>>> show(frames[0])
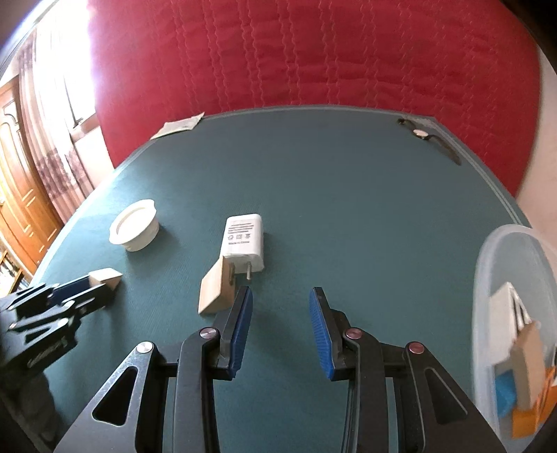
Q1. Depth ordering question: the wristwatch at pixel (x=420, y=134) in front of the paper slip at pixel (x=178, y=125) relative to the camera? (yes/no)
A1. Yes.

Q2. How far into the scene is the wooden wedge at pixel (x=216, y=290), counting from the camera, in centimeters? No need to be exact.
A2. Around 13 cm.

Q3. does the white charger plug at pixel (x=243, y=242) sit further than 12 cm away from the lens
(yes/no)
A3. Yes.

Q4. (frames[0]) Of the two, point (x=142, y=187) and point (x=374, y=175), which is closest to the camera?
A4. Point (x=374, y=175) is closest.

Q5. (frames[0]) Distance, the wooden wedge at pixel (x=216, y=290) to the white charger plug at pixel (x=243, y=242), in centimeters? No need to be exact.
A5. 4 cm

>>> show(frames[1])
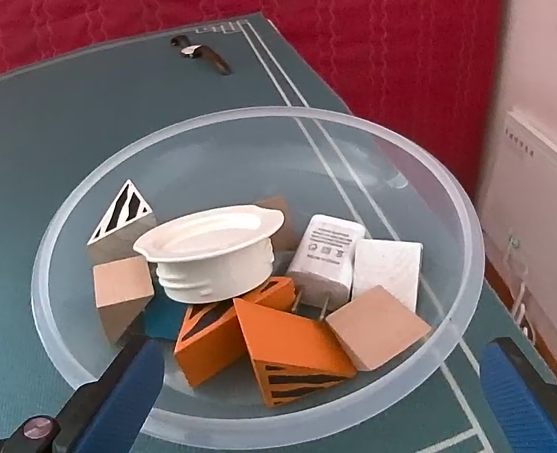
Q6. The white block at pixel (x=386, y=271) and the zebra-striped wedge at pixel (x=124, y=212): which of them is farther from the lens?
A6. The zebra-striped wedge is deeper.

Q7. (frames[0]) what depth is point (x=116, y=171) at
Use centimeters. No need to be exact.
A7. Point (x=116, y=171) sits about 37 cm away.

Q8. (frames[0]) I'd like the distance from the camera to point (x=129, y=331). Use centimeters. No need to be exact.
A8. Depth: 13 cm.

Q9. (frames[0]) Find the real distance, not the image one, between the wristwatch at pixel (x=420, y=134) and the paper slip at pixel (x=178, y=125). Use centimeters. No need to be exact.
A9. It comes to 58 cm.

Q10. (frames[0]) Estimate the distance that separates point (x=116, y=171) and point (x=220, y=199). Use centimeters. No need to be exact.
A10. About 36 cm apart.

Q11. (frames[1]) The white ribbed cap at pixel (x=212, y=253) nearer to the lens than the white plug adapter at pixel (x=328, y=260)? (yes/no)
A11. Yes.

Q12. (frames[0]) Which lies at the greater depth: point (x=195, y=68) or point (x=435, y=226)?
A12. Point (x=195, y=68) lies farther out.

